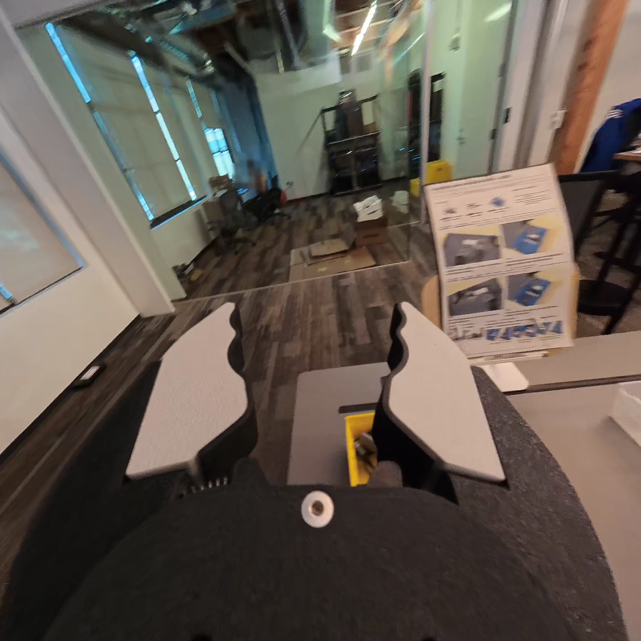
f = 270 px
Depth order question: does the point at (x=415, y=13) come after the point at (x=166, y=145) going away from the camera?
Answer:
No
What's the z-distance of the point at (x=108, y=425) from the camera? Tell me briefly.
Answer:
Approximately 0.07 metres.
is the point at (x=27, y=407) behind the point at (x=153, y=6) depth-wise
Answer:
No
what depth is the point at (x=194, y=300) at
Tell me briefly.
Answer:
Around 3.33 metres.
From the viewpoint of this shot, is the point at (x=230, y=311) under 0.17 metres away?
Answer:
Yes
